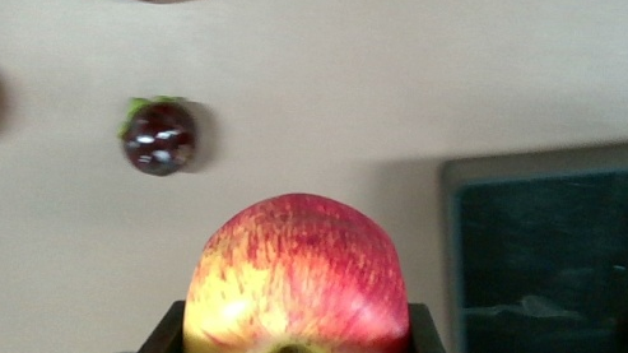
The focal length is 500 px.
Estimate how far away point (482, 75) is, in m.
0.404
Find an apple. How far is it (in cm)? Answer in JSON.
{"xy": [296, 310], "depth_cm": 13.0}
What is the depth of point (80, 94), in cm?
42.4
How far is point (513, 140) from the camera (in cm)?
41.3
